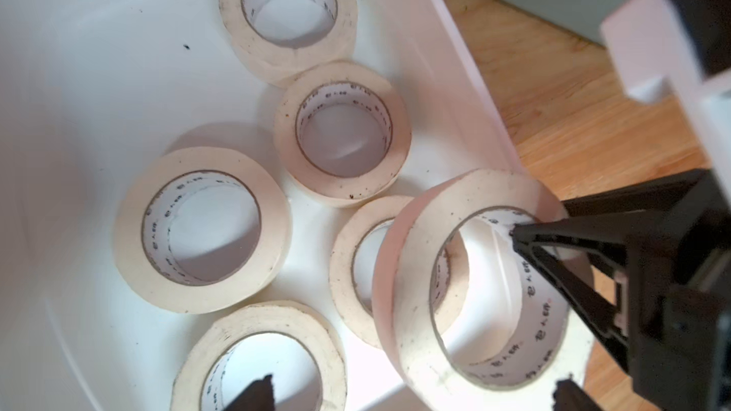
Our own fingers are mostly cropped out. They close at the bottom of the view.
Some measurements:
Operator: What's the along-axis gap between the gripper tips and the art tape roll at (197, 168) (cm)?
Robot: 18 centimeters
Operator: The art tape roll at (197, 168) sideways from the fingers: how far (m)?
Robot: 0.16 meters left
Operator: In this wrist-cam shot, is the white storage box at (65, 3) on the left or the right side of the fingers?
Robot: left
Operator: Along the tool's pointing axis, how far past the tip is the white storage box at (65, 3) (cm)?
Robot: 25 centimeters
